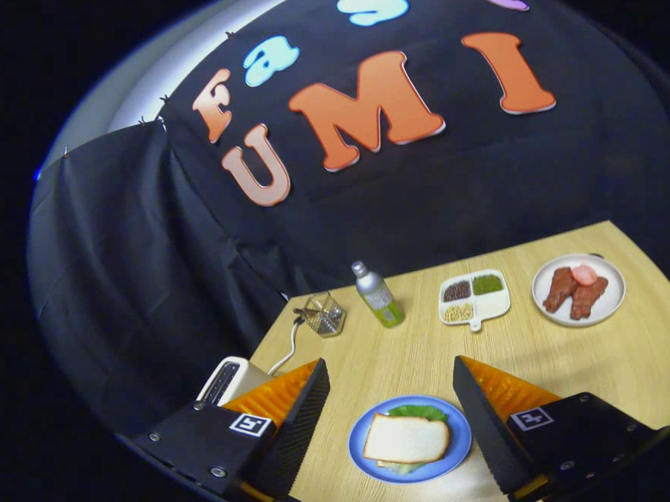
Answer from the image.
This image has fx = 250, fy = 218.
What is the distance between the camera and the spot at pixel (468, 204)?
55.8 centimeters
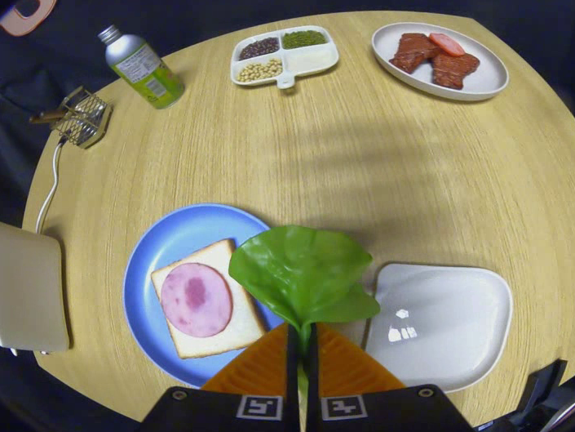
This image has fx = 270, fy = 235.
What is the distance between the camera and the blue plate near (167, 241)?
27.3 centimeters
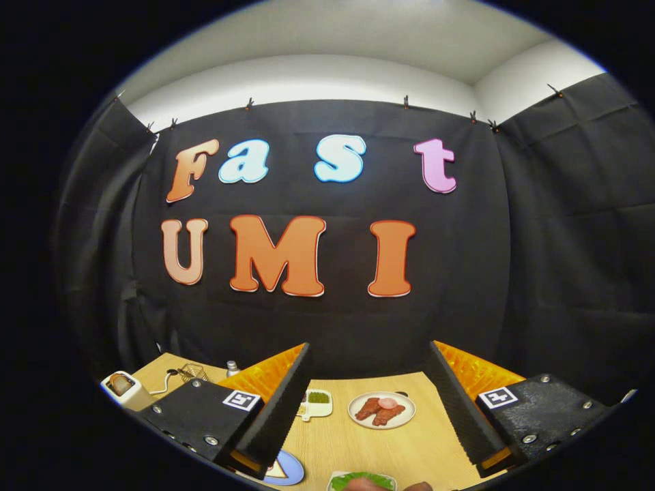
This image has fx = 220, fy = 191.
What is the distance between the camera and the spot at pixel (297, 166)?
75.2 centimeters
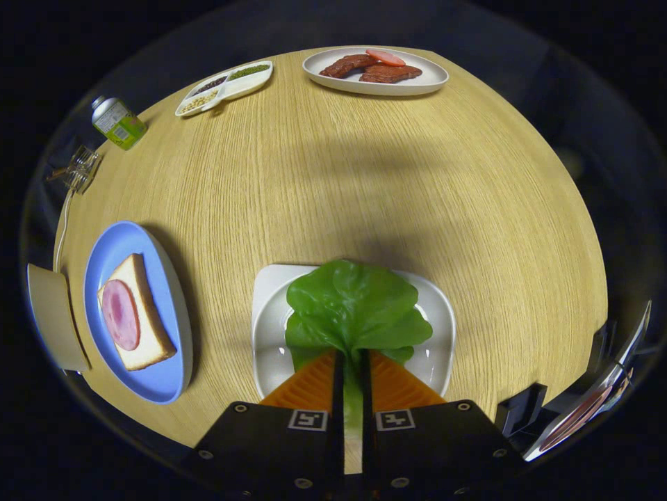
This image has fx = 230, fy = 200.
What is the distance between the camera and the table near (389, 181)?
17.6 centimeters
